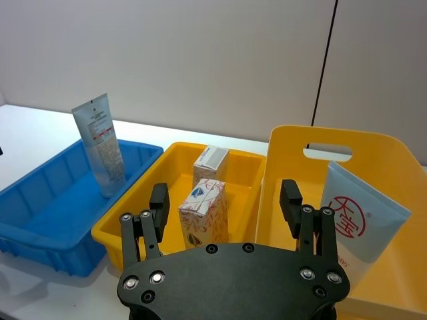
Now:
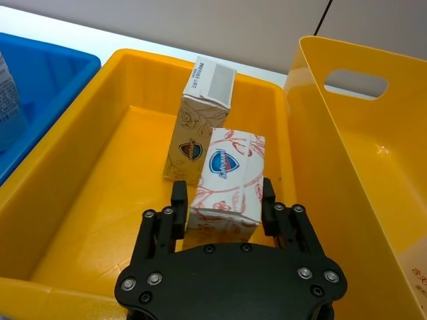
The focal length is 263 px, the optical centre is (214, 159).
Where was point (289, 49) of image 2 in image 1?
hidden
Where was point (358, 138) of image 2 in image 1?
hidden
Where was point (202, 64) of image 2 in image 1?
[209, 148]
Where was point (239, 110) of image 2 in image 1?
[243, 172]
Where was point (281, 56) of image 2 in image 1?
hidden
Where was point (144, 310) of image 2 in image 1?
on the gripper
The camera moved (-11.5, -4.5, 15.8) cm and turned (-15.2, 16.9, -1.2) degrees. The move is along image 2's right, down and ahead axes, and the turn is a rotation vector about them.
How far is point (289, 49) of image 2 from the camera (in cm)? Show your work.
Match in image 1: hidden, so can't triangulate
Depth by eye ≈ 40.2 cm
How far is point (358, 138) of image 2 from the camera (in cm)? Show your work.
Match in image 1: hidden, so can't triangulate
Depth by eye ≈ 36.1 cm
